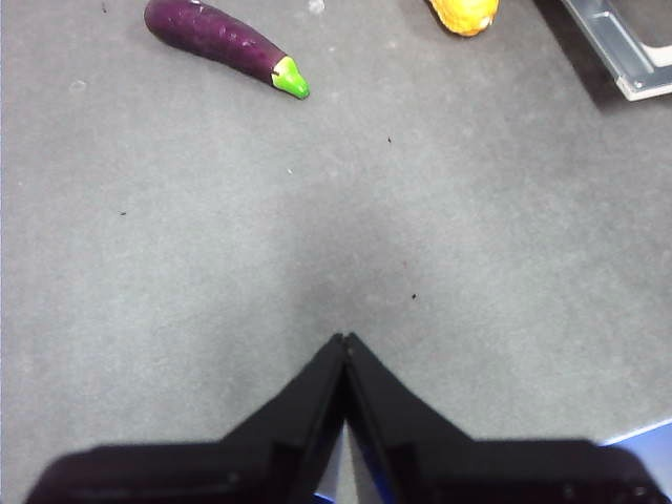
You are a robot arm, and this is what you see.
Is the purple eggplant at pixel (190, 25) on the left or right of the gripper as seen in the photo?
left

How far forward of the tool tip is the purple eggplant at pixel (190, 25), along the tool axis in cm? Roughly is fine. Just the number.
34

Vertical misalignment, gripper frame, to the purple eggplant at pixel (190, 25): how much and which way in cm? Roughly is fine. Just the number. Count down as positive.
-11

